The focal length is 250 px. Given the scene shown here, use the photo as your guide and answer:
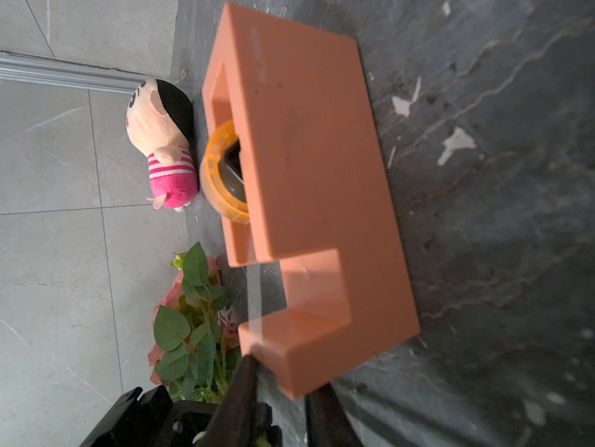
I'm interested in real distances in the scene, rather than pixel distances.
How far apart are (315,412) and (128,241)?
653 mm

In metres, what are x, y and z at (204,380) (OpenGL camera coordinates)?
(-0.091, -0.142, -0.238)

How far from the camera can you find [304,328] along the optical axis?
0.08 meters

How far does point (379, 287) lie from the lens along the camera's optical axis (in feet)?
0.29

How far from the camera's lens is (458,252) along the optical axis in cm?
8.2

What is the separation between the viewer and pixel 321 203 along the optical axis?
0.08 meters

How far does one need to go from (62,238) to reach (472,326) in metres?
0.71

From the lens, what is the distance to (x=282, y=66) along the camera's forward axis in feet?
0.27

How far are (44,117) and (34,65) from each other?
0.316 ft

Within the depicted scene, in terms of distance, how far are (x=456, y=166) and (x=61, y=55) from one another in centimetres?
76.6

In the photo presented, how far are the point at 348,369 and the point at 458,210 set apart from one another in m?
0.06

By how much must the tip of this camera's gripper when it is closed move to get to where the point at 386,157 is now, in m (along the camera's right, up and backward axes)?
(0.039, 0.075, -0.006)

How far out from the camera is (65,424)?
1.653 ft

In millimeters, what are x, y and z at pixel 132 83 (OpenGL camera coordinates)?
(-408, 320, -594)

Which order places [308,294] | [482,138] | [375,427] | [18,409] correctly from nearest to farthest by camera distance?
[482,138] < [308,294] < [375,427] < [18,409]

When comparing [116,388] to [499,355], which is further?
[116,388]

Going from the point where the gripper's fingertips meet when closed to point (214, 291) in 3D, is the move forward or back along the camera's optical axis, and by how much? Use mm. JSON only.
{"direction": "forward", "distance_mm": 213}

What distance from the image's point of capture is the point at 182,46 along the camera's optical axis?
0.42 m

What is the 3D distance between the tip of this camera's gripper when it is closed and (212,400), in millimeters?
206

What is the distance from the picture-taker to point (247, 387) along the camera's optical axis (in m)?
0.07

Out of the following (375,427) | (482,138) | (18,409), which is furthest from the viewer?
(18,409)

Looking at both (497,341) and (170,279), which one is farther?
(170,279)

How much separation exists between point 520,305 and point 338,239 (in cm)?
5.1

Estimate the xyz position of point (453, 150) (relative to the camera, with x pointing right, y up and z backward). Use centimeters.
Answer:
(4.8, 2.1, -8.0)

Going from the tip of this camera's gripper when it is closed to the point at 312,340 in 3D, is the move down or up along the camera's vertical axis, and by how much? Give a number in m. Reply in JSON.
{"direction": "up", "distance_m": 0.019}

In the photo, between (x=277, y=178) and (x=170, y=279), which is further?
(x=170, y=279)

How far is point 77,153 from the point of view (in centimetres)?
53.9
